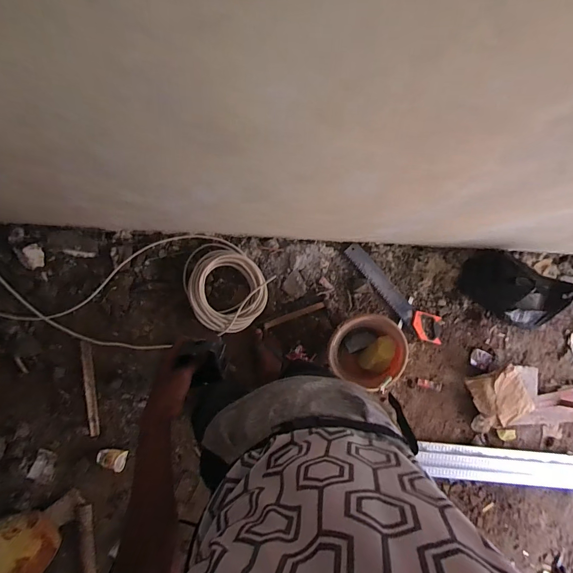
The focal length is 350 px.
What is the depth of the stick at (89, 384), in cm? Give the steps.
Endpoints: (85, 342), (95, 437)
Actual size ≈ 35.4 cm
Size in pixels = sqrt((95 - 85)^2 + (437 - 342)^2) = 96 px
Distance from the camera = focal length * actual size / size in pixels = 350 * 35.4 / 96 = 129.1 cm
